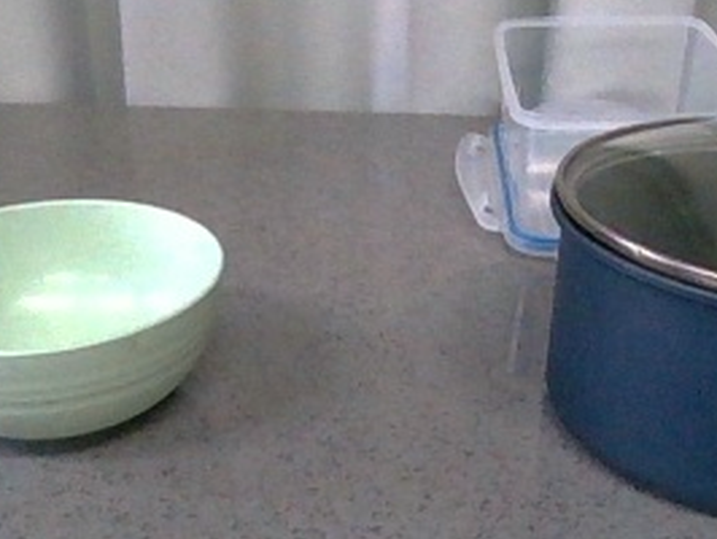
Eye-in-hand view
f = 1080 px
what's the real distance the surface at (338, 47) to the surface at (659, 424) approx. 48.7 cm
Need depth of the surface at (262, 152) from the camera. approx. 70.3 cm
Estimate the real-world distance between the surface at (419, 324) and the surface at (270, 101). approx. 36.0 cm
